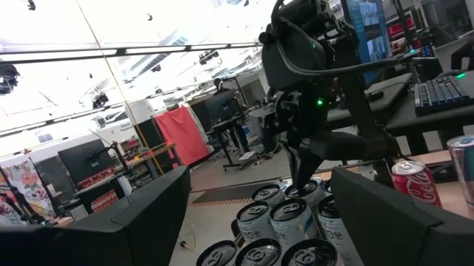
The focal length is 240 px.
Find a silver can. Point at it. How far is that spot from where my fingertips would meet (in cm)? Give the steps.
Where the fingertips would meet: pixel (261, 177), depth ≈ 11.0 cm
Silver can: pixel (255, 228), depth ≈ 34.0 cm
Forward = object depth - fingertip depth = 34.0 - 11.0 = 23.0 cm
Right of the fingertips ≈ 1.4 cm
Down from the fingertips ≈ 11.4 cm
Total distance = sqrt(forward^2 + right^2 + down^2) = sqrt(23.0^2 + 1.4^2 + 11.4^2) = 25.7 cm
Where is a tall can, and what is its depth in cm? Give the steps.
Pixel: (293, 224)
Edges: (274, 229), (312, 214)
Size in pixels = sqrt((312 - 274)^2 + (229 - 214)^2) = 41 px
Real size ≈ 5.3 cm
Distance = focal length * real size / size in pixels = 240 * 5.3 / 41 = 31.0 cm
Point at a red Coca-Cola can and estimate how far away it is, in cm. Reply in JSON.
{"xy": [412, 176], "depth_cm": 42.7}
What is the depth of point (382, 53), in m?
1.149
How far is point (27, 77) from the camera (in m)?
3.811
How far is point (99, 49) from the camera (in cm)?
266.0
